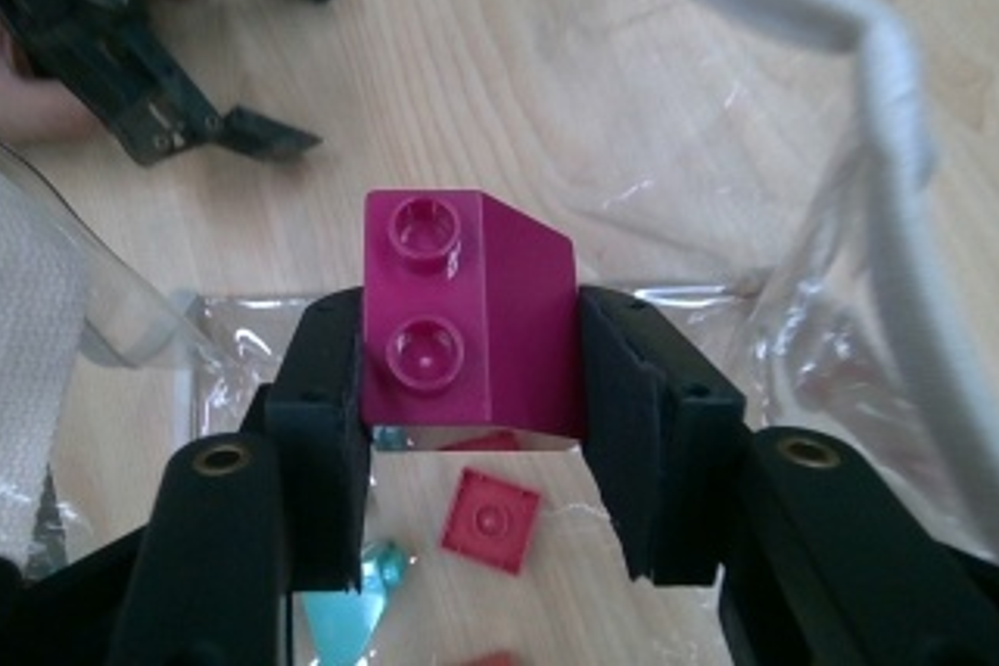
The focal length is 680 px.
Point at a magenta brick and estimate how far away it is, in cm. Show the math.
Pixel: (468, 318)
Edge pixels: (473, 191), (473, 424)
Span in the image = 424 - 191 = 233 px
Actual span ≈ 3.1 cm
Depth = focal length * actual span / span in the image = 680 * 3.1 / 233 = 9.0 cm
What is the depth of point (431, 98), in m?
0.302
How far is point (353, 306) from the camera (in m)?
0.098
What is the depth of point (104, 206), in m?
0.302
